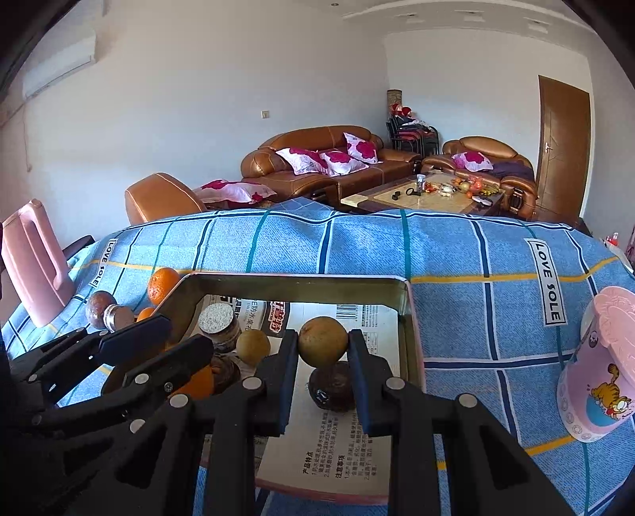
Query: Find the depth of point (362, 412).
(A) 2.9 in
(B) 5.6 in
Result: A
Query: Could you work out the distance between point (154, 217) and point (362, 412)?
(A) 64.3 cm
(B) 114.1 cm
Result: B
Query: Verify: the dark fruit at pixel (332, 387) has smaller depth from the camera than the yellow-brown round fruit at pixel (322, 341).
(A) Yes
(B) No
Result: B
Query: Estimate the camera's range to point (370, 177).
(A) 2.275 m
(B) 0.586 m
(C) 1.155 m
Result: A
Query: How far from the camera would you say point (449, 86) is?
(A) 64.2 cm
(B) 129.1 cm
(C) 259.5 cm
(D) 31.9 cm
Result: C
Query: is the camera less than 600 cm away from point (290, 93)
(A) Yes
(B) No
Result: A
